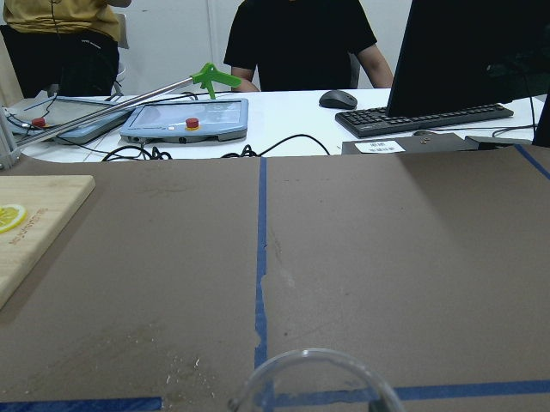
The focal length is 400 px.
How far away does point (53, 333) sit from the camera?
0.338 meters

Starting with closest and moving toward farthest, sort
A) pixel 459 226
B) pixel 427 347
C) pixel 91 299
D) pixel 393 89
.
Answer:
pixel 427 347 < pixel 91 299 < pixel 459 226 < pixel 393 89

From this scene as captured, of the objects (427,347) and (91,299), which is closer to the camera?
(427,347)

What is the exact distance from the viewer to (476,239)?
1.439 feet

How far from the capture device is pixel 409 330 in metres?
0.336

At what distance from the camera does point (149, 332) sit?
0.338 meters

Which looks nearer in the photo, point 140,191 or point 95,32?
point 140,191

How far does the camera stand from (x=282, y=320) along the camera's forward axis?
34.7cm

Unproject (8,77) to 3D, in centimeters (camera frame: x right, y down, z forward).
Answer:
(-79.5, -37.8, 117.3)

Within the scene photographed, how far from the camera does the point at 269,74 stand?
5.017ft

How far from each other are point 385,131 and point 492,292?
630 mm

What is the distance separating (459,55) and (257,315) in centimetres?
53.3

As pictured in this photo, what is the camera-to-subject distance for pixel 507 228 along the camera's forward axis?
454 mm

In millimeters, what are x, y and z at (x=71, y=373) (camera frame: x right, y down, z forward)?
(-157, 130, 305)

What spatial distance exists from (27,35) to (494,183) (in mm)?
1611

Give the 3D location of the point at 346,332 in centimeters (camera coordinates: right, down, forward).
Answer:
(6.0, 10.8, 33.5)

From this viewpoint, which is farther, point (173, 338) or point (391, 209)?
point (391, 209)

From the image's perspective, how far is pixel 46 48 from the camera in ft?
4.765

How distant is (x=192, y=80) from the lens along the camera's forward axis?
106.7cm

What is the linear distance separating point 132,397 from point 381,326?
0.671 ft

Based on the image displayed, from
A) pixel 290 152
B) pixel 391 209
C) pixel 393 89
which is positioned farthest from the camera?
pixel 290 152

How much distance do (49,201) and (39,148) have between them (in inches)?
20.14

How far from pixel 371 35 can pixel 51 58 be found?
119.3 centimetres
